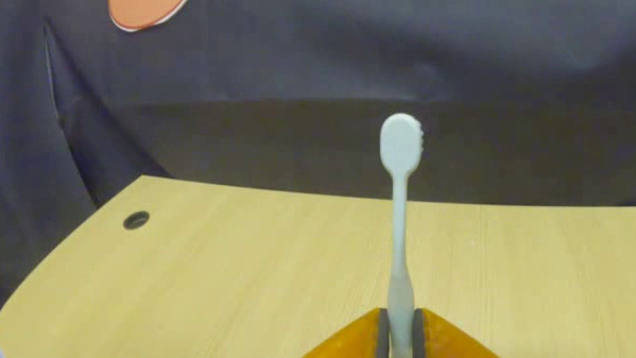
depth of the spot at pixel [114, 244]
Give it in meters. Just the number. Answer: 0.493
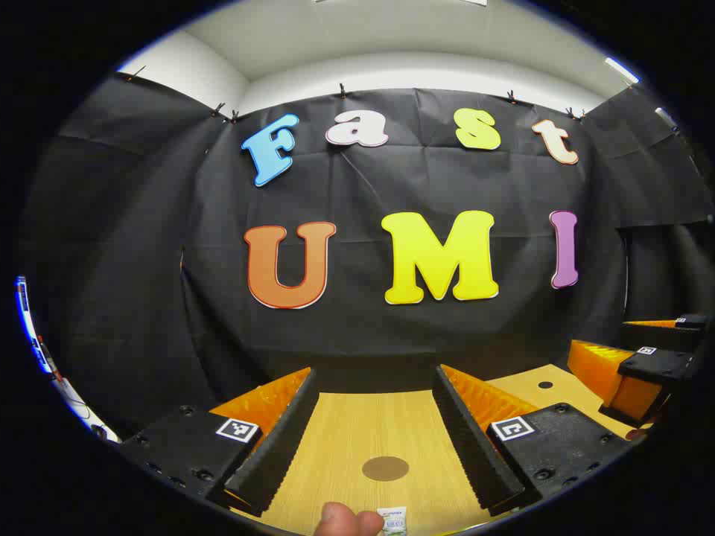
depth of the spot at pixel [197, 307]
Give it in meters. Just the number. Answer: 0.610
